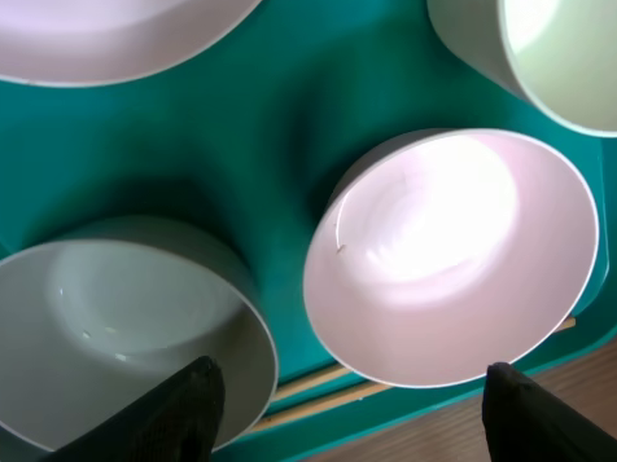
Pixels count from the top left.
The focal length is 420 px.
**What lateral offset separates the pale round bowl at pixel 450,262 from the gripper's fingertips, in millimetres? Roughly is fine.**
49 millimetres to the right

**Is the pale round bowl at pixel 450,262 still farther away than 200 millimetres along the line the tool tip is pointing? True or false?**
False

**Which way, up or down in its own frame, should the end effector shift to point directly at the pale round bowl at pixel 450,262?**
Down

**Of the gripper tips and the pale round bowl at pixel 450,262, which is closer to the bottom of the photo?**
The gripper tips

